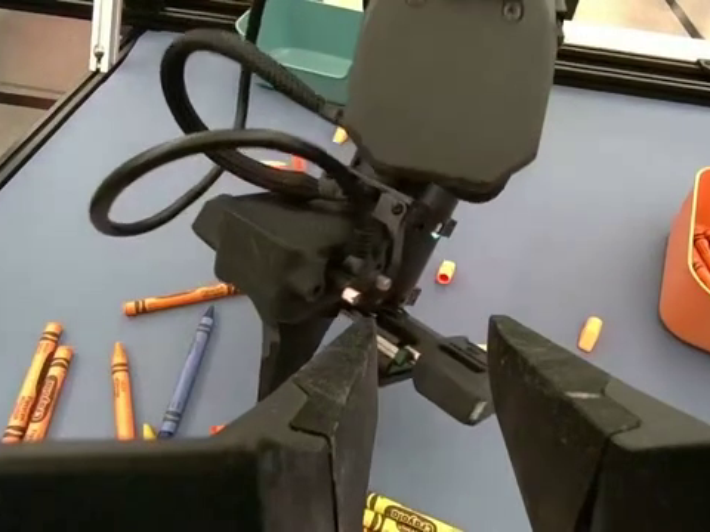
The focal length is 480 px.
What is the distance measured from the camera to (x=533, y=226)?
40.4 cm

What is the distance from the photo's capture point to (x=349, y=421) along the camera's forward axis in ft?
0.239

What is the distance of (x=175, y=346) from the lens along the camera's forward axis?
32.0 centimetres

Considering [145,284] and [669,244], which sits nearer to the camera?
[145,284]

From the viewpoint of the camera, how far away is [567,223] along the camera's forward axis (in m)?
0.407

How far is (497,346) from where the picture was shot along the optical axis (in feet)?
0.307

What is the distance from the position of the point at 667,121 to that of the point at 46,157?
63.5cm

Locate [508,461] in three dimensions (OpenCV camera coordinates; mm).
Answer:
(90, 115, 277)

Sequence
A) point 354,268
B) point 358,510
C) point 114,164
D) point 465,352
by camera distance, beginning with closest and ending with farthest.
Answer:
point 358,510 → point 354,268 → point 465,352 → point 114,164

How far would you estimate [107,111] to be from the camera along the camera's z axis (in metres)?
0.485

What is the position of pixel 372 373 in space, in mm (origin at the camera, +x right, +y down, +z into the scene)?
(3, 20, 91)

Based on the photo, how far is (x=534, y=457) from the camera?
0.256 feet

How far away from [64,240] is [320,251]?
0.289m

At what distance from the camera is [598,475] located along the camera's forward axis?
58 millimetres

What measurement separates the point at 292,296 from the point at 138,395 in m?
0.174

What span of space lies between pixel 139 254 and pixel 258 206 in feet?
0.698

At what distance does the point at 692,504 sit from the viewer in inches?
1.66

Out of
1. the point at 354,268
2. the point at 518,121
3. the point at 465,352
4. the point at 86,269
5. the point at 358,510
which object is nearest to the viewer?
the point at 358,510

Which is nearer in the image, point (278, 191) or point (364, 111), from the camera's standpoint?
point (364, 111)

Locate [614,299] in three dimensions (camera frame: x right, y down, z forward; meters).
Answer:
(0.199, 0.025, 0.356)

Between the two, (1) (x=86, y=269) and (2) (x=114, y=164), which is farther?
(2) (x=114, y=164)

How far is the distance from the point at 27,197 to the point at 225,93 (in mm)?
211

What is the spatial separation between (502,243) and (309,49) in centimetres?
34.6
